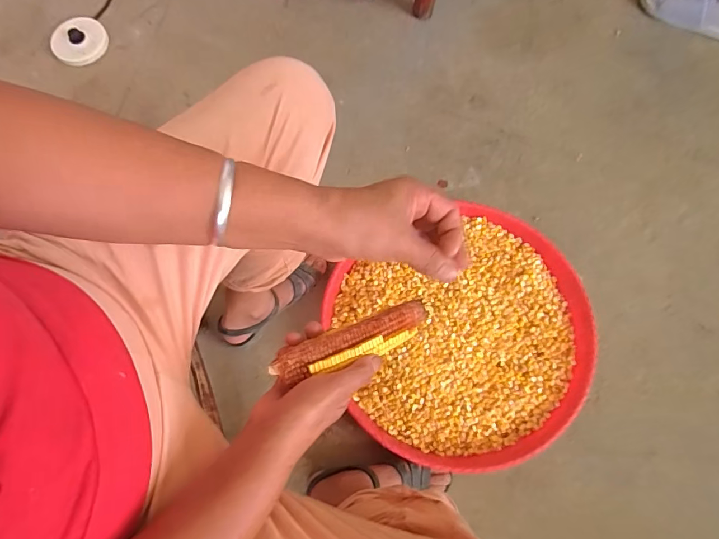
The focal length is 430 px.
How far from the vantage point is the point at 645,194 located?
90.1cm

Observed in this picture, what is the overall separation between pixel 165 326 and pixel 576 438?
27.94 inches

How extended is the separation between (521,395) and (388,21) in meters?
0.88

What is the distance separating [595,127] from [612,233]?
260 mm

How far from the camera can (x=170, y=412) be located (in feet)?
1.18

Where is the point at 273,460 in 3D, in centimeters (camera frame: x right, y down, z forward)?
(-6.7, 14.8, 32.3)

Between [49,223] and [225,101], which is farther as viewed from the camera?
[225,101]

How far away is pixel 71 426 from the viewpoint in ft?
0.89

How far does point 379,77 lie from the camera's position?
0.99 metres

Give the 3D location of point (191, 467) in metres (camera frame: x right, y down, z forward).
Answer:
(-0.145, 0.171, 0.357)

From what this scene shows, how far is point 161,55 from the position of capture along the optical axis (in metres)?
1.01

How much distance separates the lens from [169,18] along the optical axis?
1013 millimetres

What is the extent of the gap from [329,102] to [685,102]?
93.6 cm

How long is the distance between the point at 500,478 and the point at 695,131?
850 mm

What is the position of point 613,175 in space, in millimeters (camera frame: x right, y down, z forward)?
(523, -193, 913)

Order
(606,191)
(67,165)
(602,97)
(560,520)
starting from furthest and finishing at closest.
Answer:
(602,97) → (606,191) → (560,520) → (67,165)

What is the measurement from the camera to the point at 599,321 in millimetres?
821

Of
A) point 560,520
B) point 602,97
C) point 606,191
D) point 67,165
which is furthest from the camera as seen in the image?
point 602,97

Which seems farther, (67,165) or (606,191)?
(606,191)

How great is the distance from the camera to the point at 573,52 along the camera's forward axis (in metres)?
1.04

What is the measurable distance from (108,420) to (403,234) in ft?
0.82

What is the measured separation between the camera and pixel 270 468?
0.32 meters

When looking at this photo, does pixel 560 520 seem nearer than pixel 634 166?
Yes
